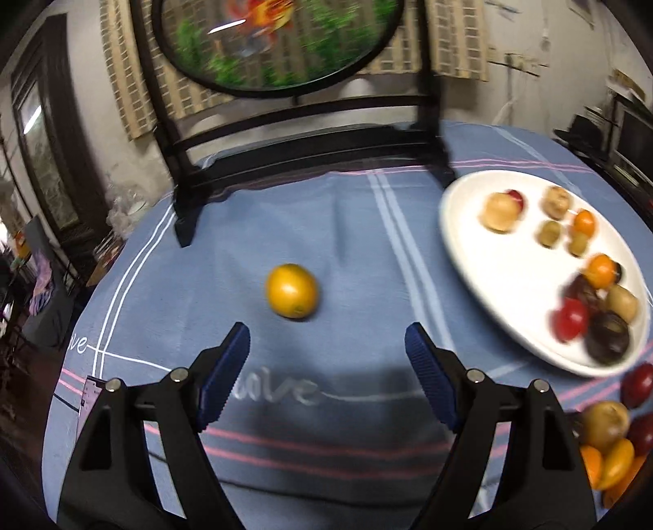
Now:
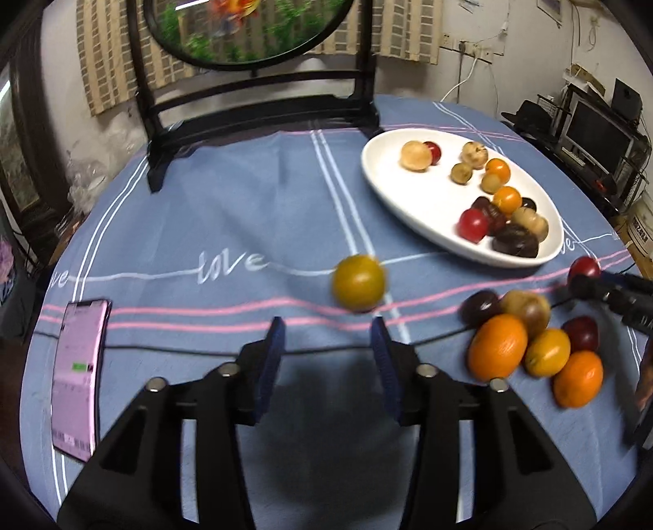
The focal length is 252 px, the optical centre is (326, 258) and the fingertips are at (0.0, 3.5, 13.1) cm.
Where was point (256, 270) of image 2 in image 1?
[309, 407]
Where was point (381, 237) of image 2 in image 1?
[467, 343]
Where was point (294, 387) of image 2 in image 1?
out of view
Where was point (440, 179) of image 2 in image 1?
[526, 242]
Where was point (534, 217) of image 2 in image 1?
[628, 298]
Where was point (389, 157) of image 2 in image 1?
[470, 214]
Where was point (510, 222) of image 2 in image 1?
[605, 308]
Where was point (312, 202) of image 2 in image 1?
[378, 281]
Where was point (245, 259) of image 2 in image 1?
[294, 386]
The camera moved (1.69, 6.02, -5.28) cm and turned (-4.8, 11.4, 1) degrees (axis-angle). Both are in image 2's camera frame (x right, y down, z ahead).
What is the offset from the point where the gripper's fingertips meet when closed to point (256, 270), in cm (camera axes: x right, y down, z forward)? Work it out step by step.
Match in image 1: (309, 407)
Lens distortion: too large to triangulate
Depth by eye ~ 17.7 cm
Right of the camera ~ -5.1 cm
Down from the camera ~ 0.8 cm
From the fingertips = (right, down, depth) - fingertips = (-5.1, 0.8, 17.7) - (0.0, 3.5, 13.1) = (-5.1, -2.7, 4.6) cm
Between the fingers? no
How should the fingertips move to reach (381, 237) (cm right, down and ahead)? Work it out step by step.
Match in image 1: (467, 343)
Lens distortion: too large to triangulate
Depth by eye ~ 21.6 cm
Right of the camera = (x - centre x) * depth / focal length = (381 - 326) * 21.6 / 252 = 4.7 cm
Down from the camera = (y - centre y) * depth / focal length = (237 - 258) * 21.6 / 252 = -1.8 cm
From the fingertips = (right, down, depth) - fingertips = (4.7, -1.8, 21.6) - (0.0, 3.5, 13.1) = (4.7, -5.3, 8.5) cm
Between the fingers? no
